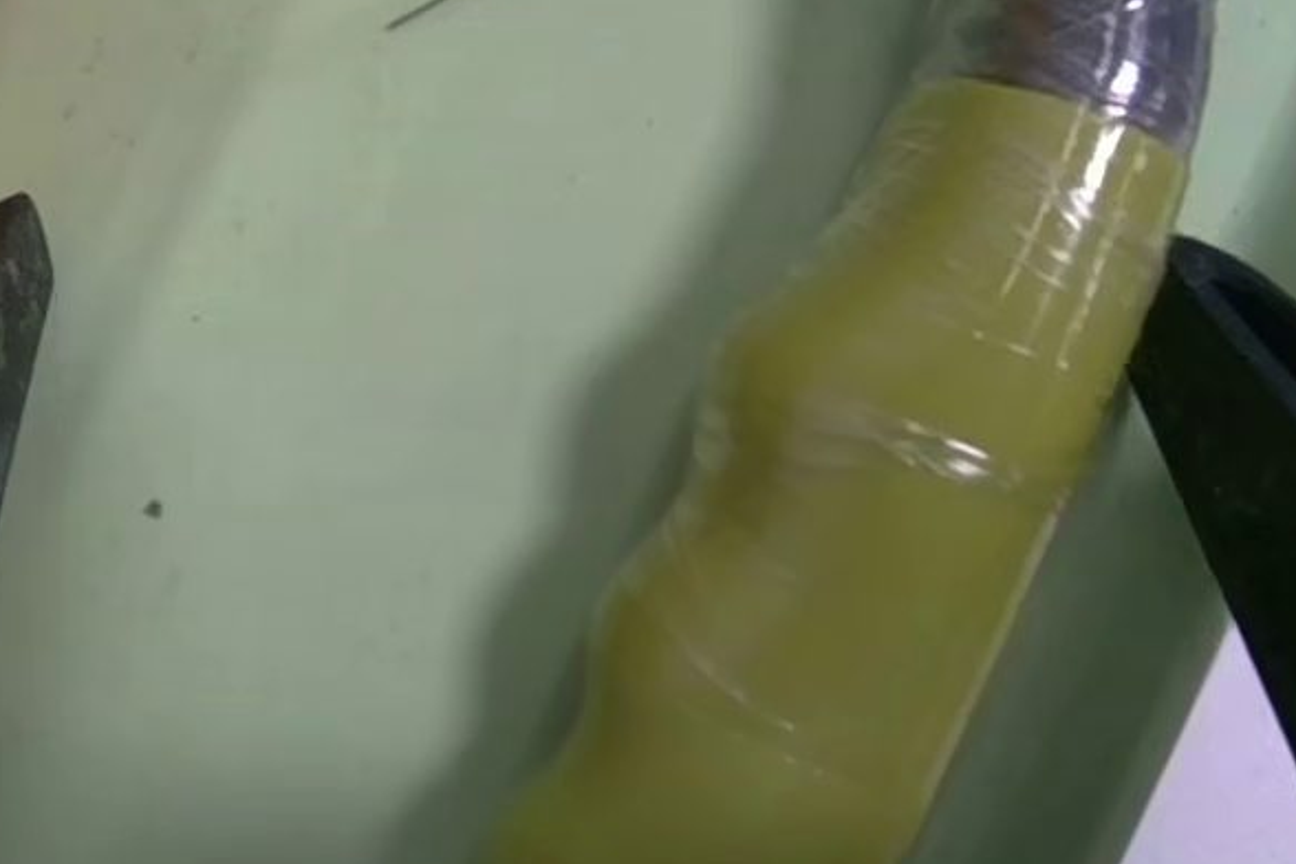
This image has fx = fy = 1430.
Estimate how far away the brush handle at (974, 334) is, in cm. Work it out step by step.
Physical span ≈ 2.4 cm
Endpoints: (802, 259), (1117, 398)
Span in the image = √((1117 - 802)² + (398 - 259)²) = 344 px
Distance from the camera = focal length × physical span / span in the image = 1430 × 2.4 / 344 = 10.0 cm
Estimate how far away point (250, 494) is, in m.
0.125
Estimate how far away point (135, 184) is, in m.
0.125
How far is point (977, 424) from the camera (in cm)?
9.7
